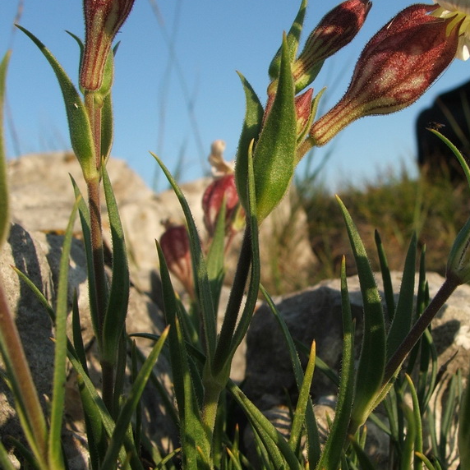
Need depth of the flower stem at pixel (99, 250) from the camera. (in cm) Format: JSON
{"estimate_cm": 12.8}
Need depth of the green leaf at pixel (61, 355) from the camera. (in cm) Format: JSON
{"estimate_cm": 9.9}
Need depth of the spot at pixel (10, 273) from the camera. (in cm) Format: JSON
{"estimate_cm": 15.0}
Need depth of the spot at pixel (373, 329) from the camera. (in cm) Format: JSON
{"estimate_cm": 11.7}
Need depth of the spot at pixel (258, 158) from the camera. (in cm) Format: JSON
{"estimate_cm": 11.8}
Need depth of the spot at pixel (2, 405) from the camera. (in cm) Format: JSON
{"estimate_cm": 14.0}
